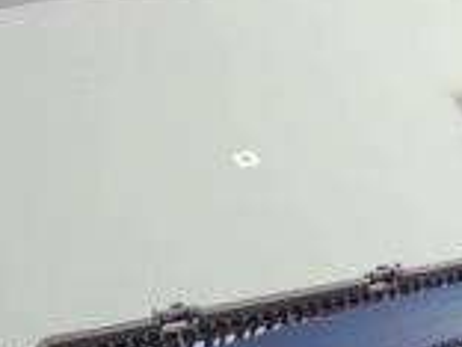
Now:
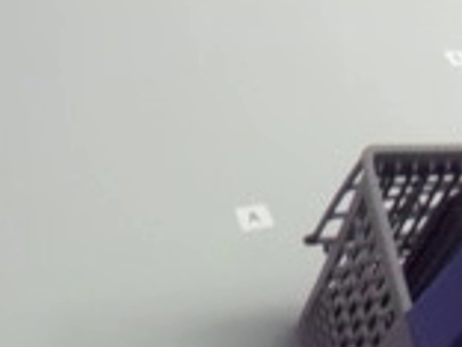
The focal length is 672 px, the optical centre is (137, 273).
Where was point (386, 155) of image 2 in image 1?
[61, 344]
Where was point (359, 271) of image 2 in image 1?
out of view
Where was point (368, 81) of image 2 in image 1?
[147, 201]
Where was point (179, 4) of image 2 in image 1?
out of view
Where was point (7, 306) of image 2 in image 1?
out of view
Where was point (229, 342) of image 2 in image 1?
out of view
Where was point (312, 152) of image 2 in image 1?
[82, 287]
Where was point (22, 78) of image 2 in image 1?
out of view
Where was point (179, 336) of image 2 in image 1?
out of view
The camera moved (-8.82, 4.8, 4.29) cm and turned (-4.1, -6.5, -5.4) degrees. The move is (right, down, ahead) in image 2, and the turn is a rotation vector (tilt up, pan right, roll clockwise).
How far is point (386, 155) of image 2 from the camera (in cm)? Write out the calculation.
Match in image 1: (61, 344)
Lens distortion: too large to triangulate
Estimated depth ≈ 22.2 cm
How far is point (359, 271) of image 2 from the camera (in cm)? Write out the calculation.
Match in image 1: out of view, so can't triangulate
Estimated depth ≈ 23.2 cm
